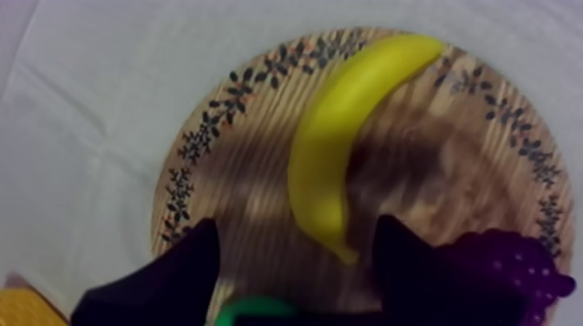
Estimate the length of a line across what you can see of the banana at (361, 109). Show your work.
Physical size ≈ 13.6 cm
Edge pixels: (309, 236), (391, 37)
Apparent size = sqrt((391 - 309)^2 + (236 - 37)^2) = 215 px
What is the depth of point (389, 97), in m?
0.22
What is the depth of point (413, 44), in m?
0.19
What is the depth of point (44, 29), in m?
0.28
